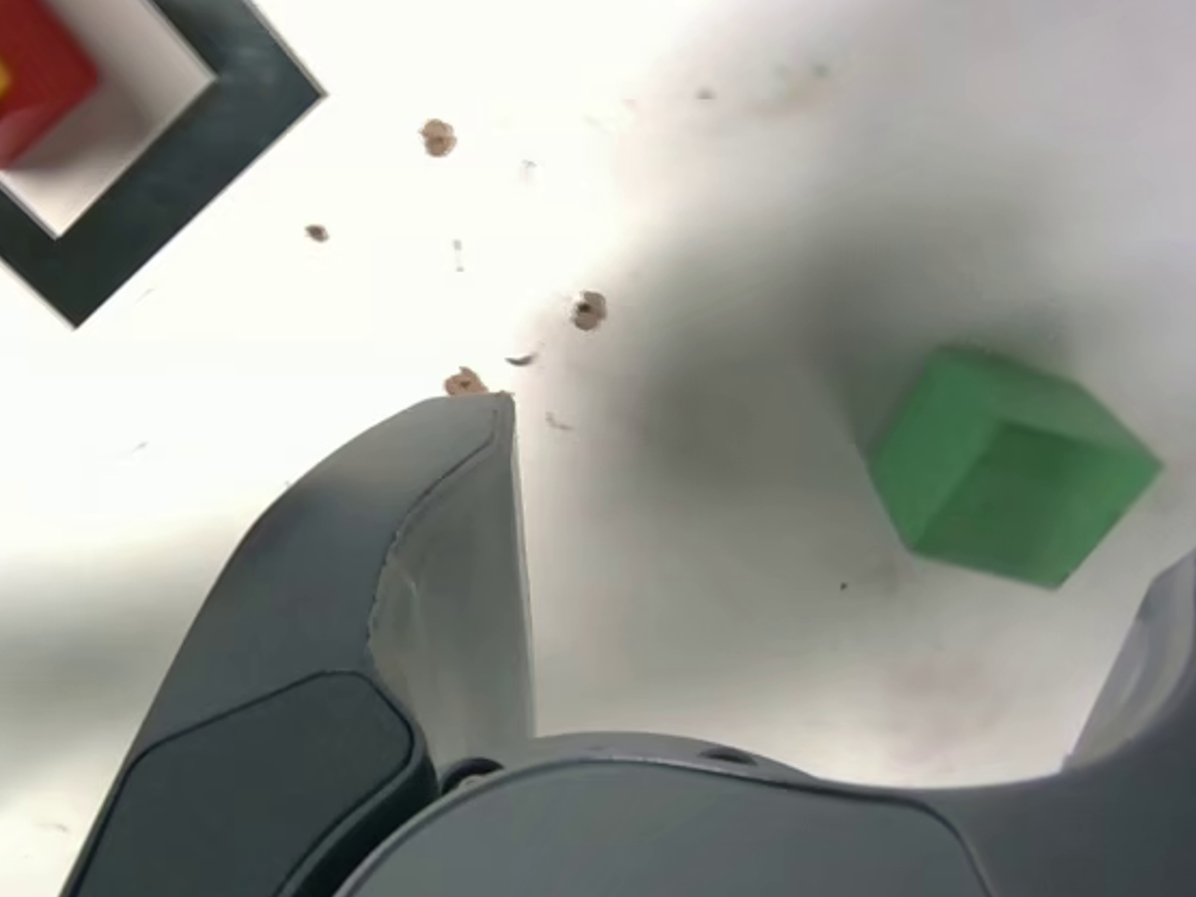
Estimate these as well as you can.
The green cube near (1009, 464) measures 2.2 inches across.
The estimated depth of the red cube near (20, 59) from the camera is 6.6 inches.
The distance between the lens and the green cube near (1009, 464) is 7.4 inches.
